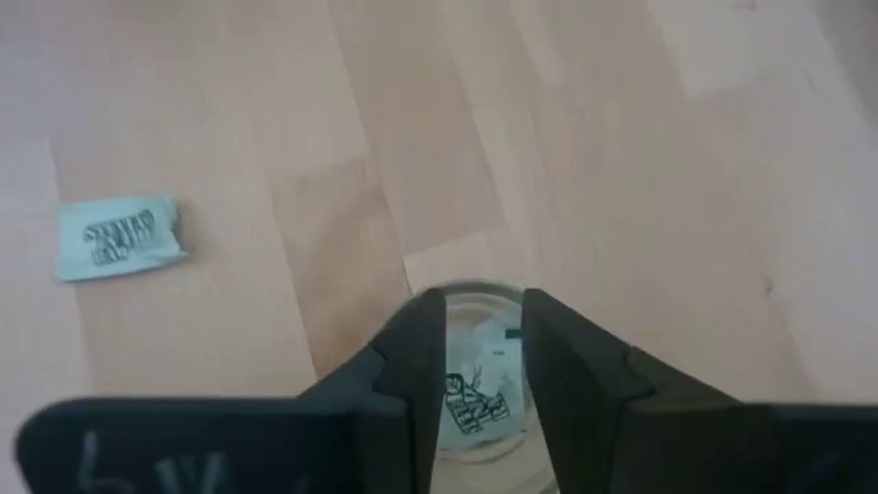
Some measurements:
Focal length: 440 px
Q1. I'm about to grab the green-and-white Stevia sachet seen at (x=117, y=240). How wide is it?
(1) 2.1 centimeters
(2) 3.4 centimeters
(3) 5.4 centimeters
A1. (2) 3.4 centimeters

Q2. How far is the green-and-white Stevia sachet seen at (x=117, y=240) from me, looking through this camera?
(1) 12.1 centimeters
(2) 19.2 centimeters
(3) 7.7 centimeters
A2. (2) 19.2 centimeters

